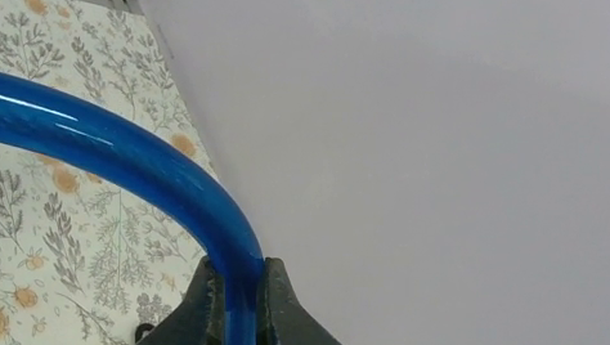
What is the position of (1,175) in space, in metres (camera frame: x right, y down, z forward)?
(-0.295, 0.003, 0.513)

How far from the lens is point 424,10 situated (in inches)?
23.80

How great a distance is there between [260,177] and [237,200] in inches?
2.01

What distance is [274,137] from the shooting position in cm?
71.8

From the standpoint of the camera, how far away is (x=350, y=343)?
0.661 m

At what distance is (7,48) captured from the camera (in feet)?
1.982

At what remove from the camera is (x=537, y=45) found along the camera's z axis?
54.4 cm

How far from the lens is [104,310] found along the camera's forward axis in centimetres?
51.9

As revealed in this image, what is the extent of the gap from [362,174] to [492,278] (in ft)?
0.581

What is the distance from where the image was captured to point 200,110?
31.26 inches

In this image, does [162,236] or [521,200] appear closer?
[521,200]

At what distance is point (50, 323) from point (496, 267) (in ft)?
1.402

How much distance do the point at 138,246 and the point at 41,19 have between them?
31.8 centimetres

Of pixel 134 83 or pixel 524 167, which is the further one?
pixel 134 83

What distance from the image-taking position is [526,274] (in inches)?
21.75

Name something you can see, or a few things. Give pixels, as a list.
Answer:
- cable (17, 111)

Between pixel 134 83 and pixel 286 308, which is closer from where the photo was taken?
pixel 286 308

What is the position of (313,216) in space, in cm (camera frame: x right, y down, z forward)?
(0.8, 5.5, 68.8)
